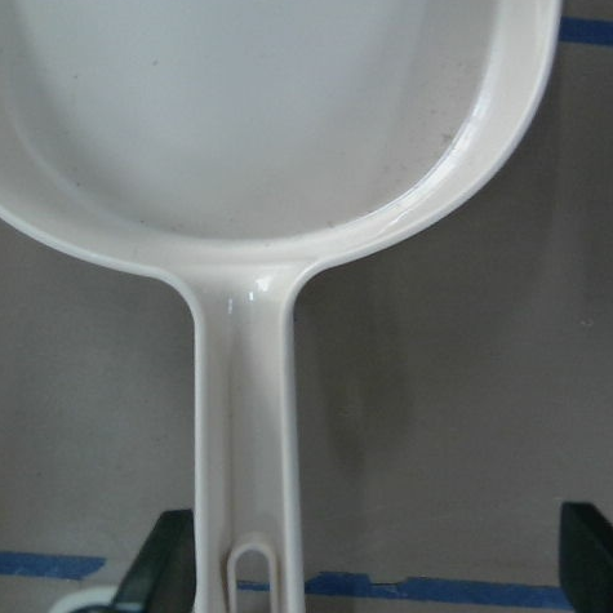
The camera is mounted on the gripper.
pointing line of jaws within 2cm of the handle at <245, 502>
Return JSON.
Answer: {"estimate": false}
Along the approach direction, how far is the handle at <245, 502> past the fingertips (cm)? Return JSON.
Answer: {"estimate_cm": 5.9}
